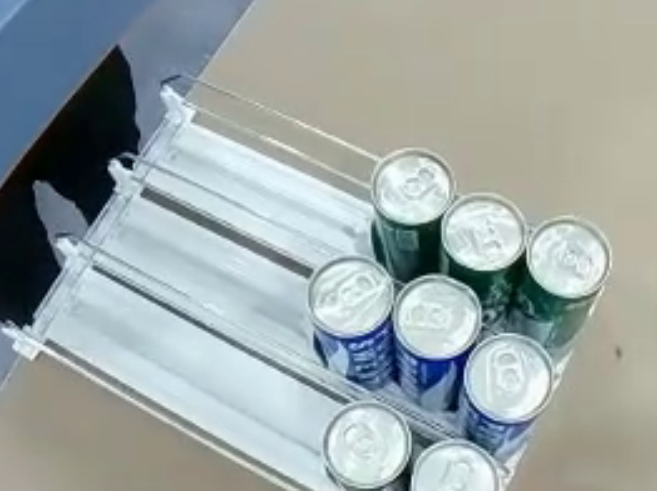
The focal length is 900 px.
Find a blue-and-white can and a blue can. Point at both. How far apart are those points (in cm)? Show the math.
Blue-and-white can: pixel (510, 379), depth ≈ 50.6 cm
Blue can: pixel (349, 291), depth ≈ 52.6 cm
Offset across the image ≈ 10.4 cm
Depth offset = 52.6 - 50.6 = 2.0 cm
Straight-line distance = √(offset across the image² + depth offset²) = √(10.4² + 2.0²) = 10.6 cm
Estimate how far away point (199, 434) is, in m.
0.65
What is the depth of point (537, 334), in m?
0.60
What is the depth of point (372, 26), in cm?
74.8
